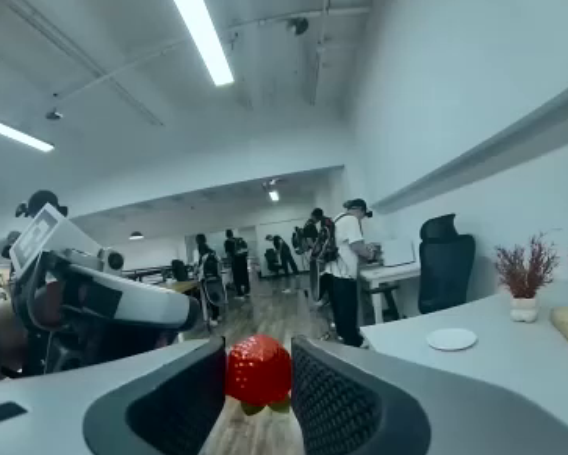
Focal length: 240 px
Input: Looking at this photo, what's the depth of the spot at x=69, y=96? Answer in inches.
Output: 81.0 in from the camera.
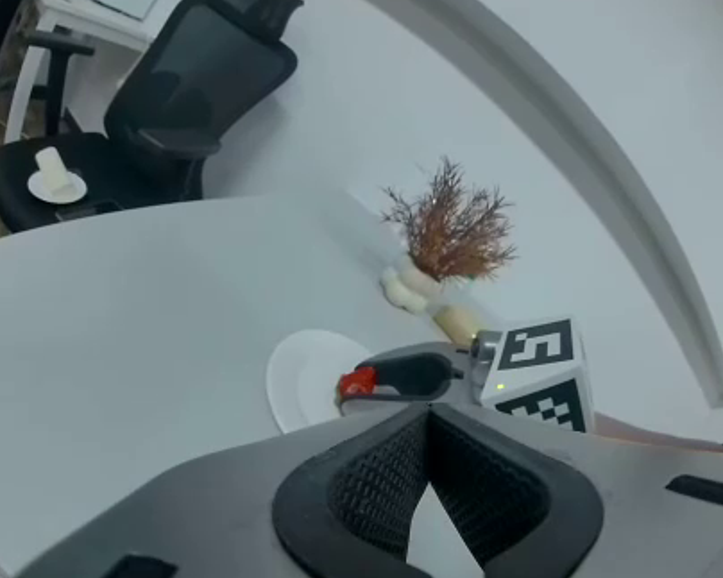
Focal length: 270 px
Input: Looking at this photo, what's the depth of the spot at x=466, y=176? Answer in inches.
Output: 31.9 in from the camera.
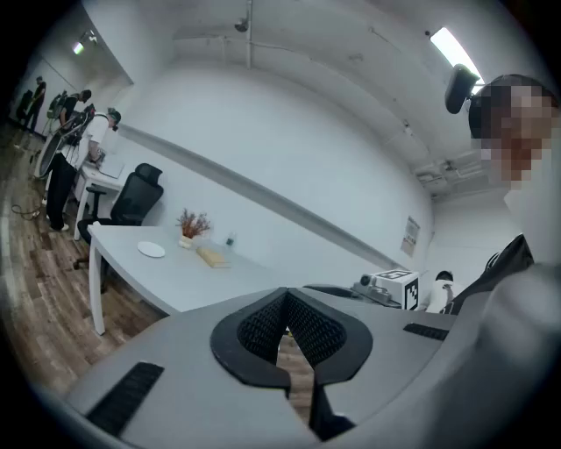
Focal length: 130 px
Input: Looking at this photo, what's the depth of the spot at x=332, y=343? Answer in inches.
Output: 2.2 in from the camera.
